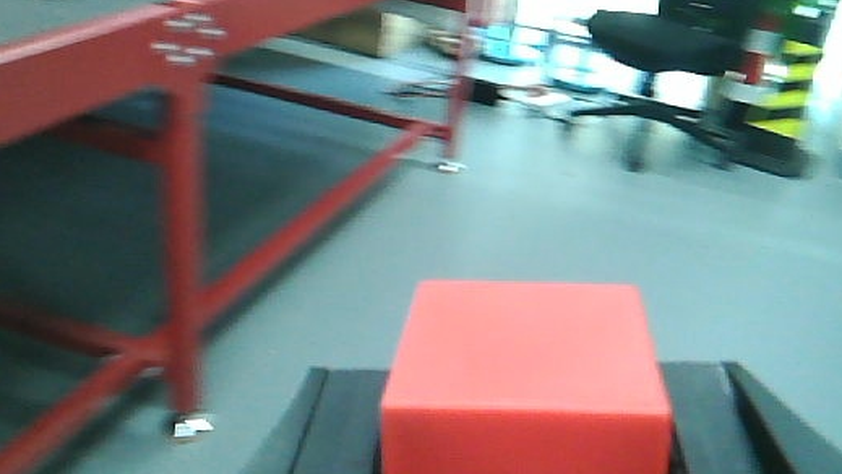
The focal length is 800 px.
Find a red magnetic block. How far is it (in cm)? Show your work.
Location: (526, 417)
Edges: (383, 448), (669, 448)
Size in the image = 669 - 383 = 286 px
Real size ≈ 3.2 cm
Distance from the camera = focal length * real size / size in the image = 800 * 3.2 / 286 = 9.0 cm
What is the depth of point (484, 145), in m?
3.152
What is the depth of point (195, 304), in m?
1.403
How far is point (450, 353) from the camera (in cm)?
9.7
